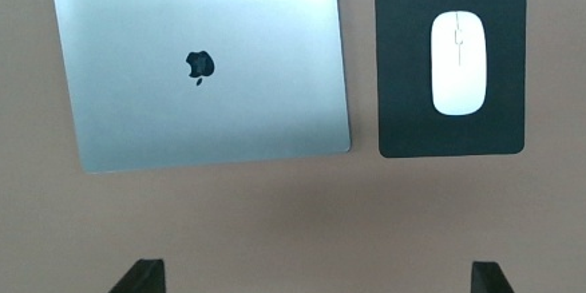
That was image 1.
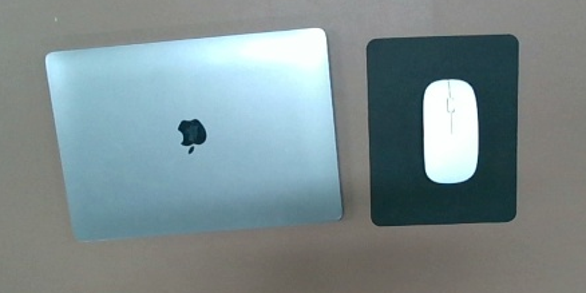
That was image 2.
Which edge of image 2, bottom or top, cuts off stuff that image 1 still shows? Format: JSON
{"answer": "bottom"}
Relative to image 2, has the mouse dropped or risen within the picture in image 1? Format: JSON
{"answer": "risen"}
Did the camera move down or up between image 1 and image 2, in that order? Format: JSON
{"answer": "up"}
